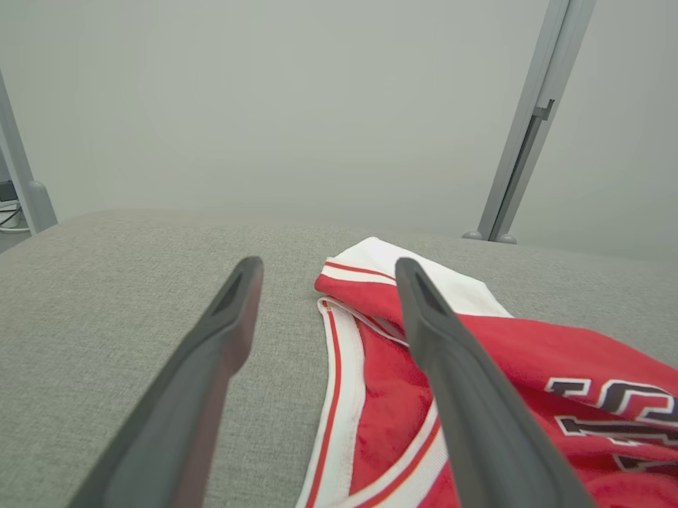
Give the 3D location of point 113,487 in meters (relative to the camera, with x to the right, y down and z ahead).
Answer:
(-0.033, 0.035, 0.050)

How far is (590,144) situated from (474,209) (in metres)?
0.222

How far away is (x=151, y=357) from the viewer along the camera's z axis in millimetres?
222

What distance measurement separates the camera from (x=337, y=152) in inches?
25.28

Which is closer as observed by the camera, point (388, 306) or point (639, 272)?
point (388, 306)

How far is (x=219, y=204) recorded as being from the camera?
2.371 ft

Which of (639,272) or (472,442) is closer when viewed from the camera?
(472,442)

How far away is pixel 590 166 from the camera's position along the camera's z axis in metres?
0.613

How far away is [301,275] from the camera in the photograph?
30.8cm

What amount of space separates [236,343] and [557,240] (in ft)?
2.541

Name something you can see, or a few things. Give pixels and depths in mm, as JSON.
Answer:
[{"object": "jersey", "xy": [523, 367], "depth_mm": 190}]

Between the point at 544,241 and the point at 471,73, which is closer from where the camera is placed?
the point at 471,73

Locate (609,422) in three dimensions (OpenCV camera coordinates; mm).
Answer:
(143, 90, 179)

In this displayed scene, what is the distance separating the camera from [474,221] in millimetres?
688

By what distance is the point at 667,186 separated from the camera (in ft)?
2.019

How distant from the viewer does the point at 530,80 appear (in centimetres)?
55.1

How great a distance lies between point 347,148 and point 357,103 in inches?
3.20

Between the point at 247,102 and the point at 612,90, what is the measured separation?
0.618 metres
